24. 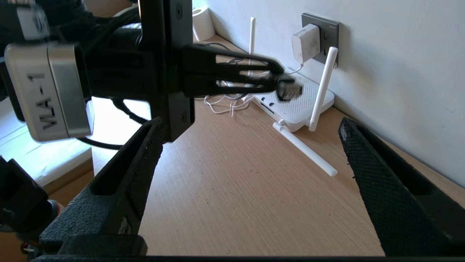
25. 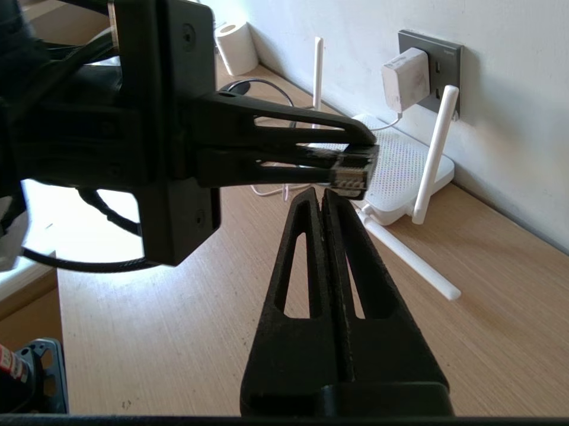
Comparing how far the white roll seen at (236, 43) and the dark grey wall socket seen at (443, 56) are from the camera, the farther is the white roll.
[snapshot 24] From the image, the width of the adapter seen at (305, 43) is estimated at 52mm.
